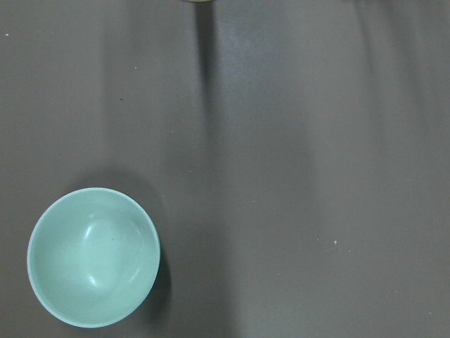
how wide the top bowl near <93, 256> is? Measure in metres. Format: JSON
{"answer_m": 0.134}
